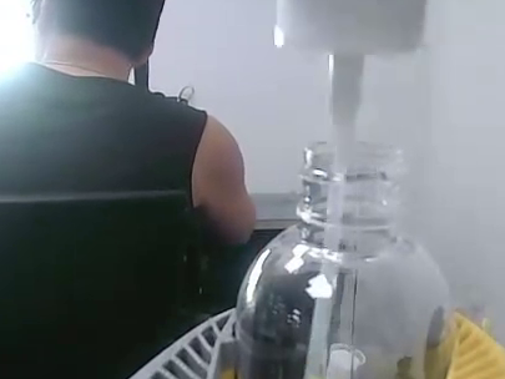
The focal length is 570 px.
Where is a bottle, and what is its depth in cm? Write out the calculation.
Pixel: (368, 296)
Opposite edges: (236, 333), (448, 332)
Apparent size = sqrt((448 - 236)^2 + (333 - 332)^2) = 212 px
Actual size: about 4.3 cm
Depth = focal length * actual size / apparent size = 570 * 4.3 / 212 = 11.6 cm
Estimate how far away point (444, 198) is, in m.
1.313
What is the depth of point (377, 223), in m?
0.108
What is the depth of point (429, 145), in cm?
132.1
